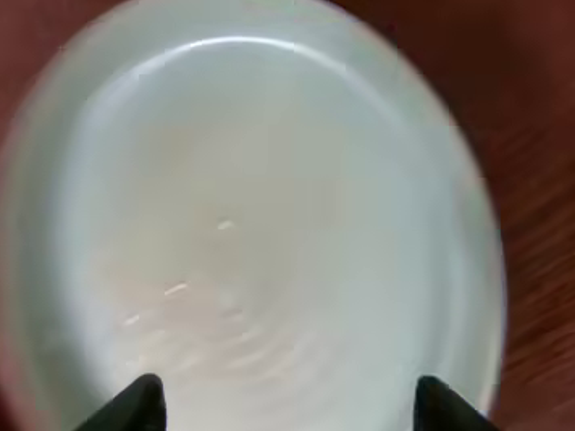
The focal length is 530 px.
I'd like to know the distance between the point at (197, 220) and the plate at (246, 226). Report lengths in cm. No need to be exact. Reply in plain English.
In the real scene, the point at (197, 220) and the plate at (246, 226) are separated by 2 cm, point to point.
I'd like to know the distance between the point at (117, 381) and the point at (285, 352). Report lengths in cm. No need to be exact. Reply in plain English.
In the real scene, the point at (117, 381) and the point at (285, 352) are separated by 8 cm, point to point.
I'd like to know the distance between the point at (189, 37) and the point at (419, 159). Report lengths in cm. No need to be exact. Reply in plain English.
In the real scene, the point at (189, 37) and the point at (419, 159) are separated by 9 cm, point to point.
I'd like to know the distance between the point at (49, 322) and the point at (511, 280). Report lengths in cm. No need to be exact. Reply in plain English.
In the real scene, the point at (49, 322) and the point at (511, 280) are separated by 19 cm, point to point.
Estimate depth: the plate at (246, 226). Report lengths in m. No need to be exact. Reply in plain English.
The camera is separated from the plate at (246, 226) by 0.18 m.
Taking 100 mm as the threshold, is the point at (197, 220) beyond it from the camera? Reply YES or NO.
YES
